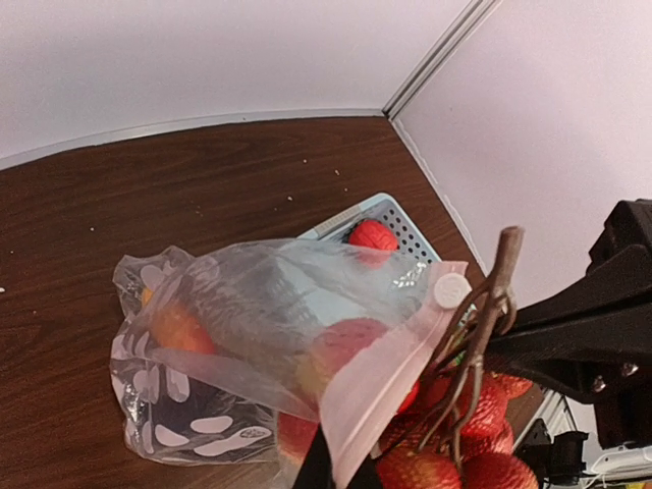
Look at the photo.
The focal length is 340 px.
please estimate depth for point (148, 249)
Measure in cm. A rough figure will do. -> Around 37 cm
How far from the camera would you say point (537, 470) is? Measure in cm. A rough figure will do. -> Around 42 cm
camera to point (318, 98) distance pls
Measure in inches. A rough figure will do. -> Around 24 in
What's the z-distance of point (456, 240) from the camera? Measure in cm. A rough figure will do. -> Around 64 cm
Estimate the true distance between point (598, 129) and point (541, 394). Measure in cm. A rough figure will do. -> Around 52 cm
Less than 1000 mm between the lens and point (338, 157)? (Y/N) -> Y
